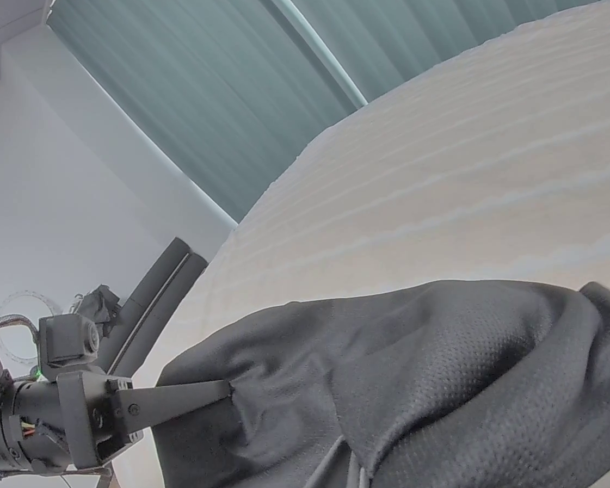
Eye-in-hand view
- Along the viewing direction, how far away is the point at 275,110 in metres?
- 1.723m
- Judge whether the point at 244,257 lies more than 0.4m away from the camera. Return a boolean.
- true
- Using depth, how far is the point at 208,173 from the point at 244,257 in metres?
- 1.915m
- The point at 111,258 — depth in metres?
- 1.989m
- The point at 208,173 or the point at 373,134: which one is nearer the camera?
- the point at 373,134
- Using depth, how far is the point at 338,208 from the point at 243,310 in metres?
- 0.211m
- Is it more than 0.3m from the camera to the point at 338,208? Return a boolean.
- true
